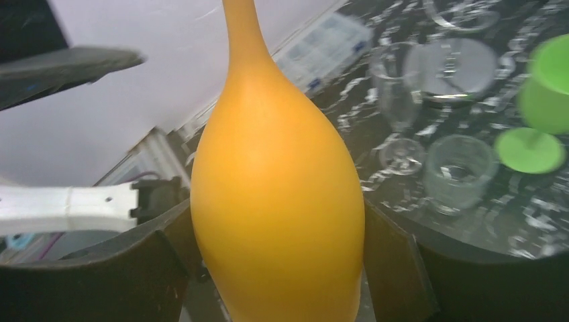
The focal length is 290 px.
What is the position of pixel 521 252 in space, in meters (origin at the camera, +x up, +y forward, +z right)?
(-0.111, 0.361, 0.297)

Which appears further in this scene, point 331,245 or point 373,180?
point 373,180

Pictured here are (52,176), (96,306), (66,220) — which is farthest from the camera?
(52,176)

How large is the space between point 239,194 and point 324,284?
4.6cm

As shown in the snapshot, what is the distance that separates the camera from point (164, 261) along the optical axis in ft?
0.318

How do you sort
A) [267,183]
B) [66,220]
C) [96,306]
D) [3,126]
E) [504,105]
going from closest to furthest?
[96,306] → [267,183] → [66,220] → [504,105] → [3,126]

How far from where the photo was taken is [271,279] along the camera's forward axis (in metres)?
0.101

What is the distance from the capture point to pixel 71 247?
0.650 meters

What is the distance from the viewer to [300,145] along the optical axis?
0.093 metres

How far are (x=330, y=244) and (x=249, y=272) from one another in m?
0.029

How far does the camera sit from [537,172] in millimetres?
395

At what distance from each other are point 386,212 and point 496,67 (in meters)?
0.530

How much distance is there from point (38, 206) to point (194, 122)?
38.7cm

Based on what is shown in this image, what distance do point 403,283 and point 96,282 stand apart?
0.273 ft

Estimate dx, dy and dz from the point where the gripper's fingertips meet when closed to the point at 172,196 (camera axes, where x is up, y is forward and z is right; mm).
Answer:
(-33, 303, -167)

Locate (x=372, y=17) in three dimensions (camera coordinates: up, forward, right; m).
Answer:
(0.332, 0.656, 0.198)

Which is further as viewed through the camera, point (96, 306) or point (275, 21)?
point (275, 21)

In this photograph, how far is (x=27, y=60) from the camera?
0.144 m

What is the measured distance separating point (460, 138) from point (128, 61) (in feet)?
1.150

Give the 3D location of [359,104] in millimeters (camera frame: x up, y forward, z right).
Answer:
(113, 555, 143)

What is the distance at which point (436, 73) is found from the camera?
507 mm

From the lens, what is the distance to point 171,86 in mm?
693

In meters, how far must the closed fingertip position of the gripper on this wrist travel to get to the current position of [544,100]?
0.322

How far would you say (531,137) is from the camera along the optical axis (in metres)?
0.417

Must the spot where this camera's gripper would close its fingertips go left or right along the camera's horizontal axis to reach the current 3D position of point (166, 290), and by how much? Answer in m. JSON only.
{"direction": "left", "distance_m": 0.032}

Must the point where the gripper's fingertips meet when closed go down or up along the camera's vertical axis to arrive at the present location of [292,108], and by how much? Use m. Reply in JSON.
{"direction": "up", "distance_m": 0.036}

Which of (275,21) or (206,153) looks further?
(275,21)
